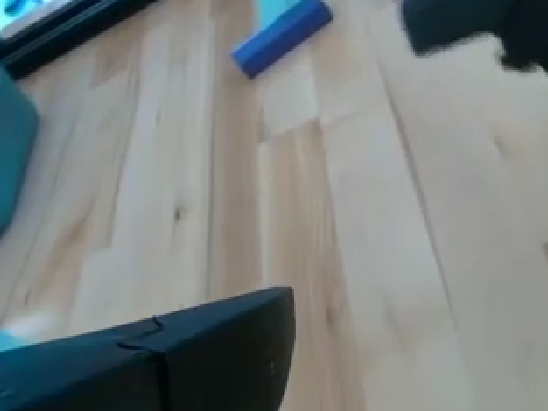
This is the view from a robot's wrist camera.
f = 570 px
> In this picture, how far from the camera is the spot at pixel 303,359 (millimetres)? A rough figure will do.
It's about 251 mm away.
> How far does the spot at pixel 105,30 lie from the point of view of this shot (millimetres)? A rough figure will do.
Its depth is about 622 mm.
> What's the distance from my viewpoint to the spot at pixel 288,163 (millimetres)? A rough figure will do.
337 mm or so.
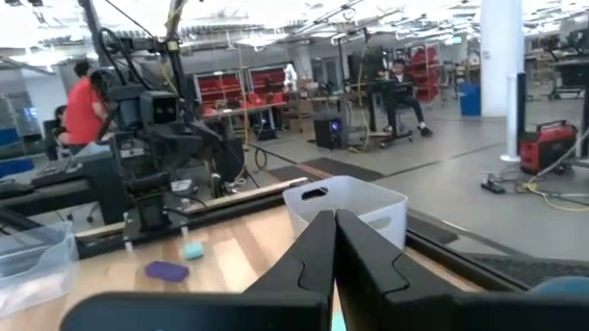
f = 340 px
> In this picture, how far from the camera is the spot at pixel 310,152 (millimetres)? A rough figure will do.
It's about 4983 mm away.
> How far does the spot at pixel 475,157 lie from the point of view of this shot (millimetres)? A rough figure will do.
Its depth is about 3859 mm.
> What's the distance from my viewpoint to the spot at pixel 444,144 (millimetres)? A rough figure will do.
4550 mm or so.
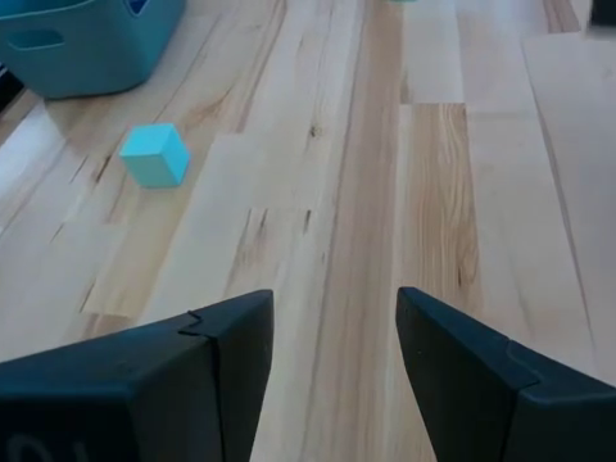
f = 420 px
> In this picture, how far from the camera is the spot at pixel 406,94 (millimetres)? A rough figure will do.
It's about 303 mm away.
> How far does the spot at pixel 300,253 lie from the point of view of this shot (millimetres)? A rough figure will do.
Its depth is about 233 mm.
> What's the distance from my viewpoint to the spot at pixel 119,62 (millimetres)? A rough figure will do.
335 mm or so.
